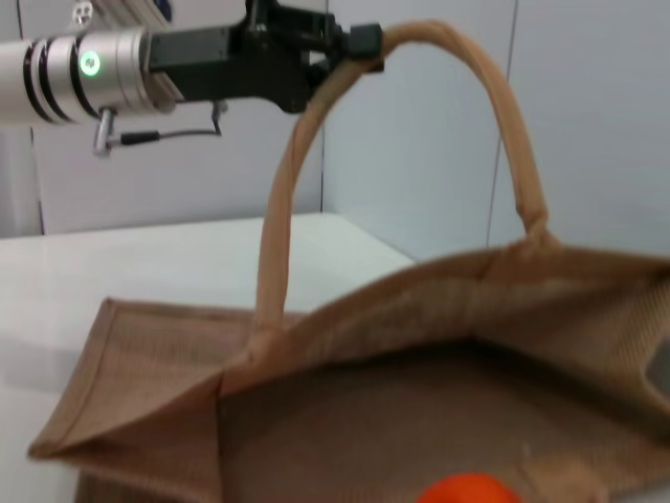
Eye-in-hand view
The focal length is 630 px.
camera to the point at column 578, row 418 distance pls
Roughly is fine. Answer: The camera is 427 mm from the point at column 578, row 418.
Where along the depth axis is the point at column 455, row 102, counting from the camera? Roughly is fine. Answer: Somewhere near 663 mm.
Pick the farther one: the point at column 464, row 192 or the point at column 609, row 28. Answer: The point at column 464, row 192 is more distant.
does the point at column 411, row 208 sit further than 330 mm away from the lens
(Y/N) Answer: Y.
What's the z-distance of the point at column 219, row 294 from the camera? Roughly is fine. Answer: It's roughly 630 mm from the lens.
